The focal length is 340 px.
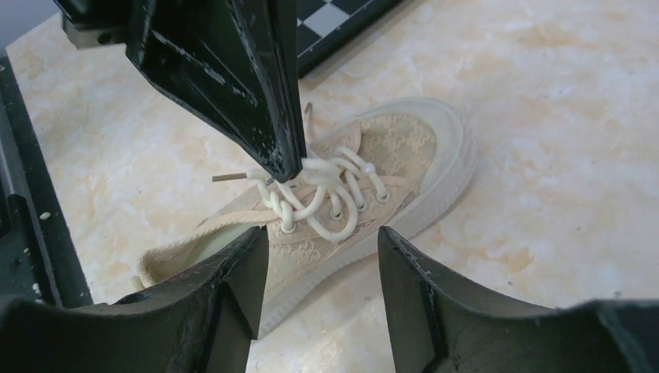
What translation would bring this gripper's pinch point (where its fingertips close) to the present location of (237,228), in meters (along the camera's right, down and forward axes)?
(-0.053, 0.004, 0.058)

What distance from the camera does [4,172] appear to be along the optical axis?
379 millimetres

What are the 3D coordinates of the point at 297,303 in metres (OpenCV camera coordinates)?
(-0.023, 0.082, 0.240)

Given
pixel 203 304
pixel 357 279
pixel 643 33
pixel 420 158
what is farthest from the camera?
pixel 643 33

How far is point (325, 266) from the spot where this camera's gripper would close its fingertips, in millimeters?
72

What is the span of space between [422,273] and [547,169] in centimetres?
21.1

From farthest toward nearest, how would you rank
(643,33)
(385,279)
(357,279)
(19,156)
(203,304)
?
(19,156) → (643,33) → (357,279) → (385,279) → (203,304)

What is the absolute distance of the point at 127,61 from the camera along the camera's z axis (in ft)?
1.387

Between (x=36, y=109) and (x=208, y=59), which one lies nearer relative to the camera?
(x=208, y=59)

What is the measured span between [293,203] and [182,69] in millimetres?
90

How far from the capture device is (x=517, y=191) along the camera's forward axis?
246mm

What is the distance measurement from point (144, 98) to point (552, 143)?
41.1 centimetres

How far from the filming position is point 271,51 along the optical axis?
0.421 feet

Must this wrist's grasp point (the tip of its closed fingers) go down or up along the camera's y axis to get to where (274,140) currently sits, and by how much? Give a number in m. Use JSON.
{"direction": "up", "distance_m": 0.041}

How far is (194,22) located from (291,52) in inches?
1.59

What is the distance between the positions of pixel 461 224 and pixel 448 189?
0.122 ft

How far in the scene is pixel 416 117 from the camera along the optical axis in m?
0.233

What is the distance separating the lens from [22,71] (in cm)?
46.8

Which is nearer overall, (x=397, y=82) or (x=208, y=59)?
(x=208, y=59)

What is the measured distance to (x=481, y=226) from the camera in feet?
0.793

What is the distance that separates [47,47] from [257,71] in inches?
21.38

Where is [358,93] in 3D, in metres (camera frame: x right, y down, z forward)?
(0.027, -0.090, 0.318)

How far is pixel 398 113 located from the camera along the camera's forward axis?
0.781 ft

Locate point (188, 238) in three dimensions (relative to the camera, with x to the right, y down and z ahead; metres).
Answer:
(-0.086, 0.030, 0.203)

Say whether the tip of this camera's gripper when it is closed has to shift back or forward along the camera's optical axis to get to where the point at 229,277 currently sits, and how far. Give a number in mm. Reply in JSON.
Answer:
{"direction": "back", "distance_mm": 58}

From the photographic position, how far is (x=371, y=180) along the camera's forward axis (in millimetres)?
218
